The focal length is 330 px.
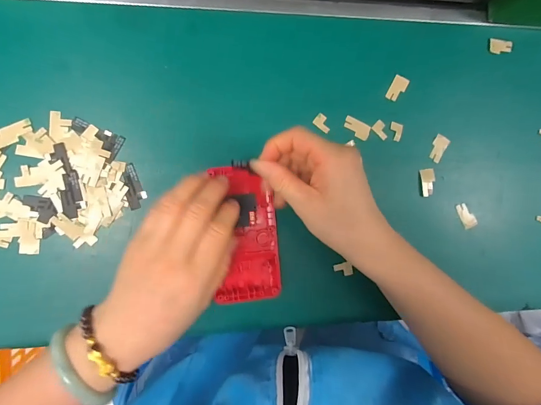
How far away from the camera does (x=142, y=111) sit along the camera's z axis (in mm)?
563

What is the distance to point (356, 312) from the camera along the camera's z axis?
1.095ft

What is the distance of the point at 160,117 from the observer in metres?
0.58

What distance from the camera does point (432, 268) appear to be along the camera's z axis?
275 millimetres

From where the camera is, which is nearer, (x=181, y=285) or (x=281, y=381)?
(x=181, y=285)

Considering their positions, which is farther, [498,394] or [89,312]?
[498,394]

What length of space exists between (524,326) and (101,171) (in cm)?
79.9

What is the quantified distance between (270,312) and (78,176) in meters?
0.22

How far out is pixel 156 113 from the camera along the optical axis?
576mm

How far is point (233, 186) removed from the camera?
0.31 m

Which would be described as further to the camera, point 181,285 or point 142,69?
point 142,69

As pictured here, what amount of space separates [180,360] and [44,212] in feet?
0.58

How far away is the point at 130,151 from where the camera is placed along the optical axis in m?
0.58

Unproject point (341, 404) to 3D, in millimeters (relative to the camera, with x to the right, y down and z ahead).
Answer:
(49, 144, 257)

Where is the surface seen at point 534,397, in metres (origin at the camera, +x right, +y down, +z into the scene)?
(0.190, 0.140, 0.269)

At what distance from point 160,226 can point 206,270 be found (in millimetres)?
44

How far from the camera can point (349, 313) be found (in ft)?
1.10

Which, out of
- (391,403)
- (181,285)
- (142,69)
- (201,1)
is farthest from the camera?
(142,69)

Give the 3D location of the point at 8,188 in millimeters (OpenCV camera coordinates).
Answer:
(-226, -12, 269)

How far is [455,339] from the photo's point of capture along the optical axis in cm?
27.5

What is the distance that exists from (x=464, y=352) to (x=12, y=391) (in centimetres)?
34.6

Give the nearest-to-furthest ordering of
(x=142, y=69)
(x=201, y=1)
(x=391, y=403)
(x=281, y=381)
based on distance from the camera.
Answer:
(x=281, y=381), (x=391, y=403), (x=201, y=1), (x=142, y=69)

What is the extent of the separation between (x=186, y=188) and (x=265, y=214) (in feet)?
0.29
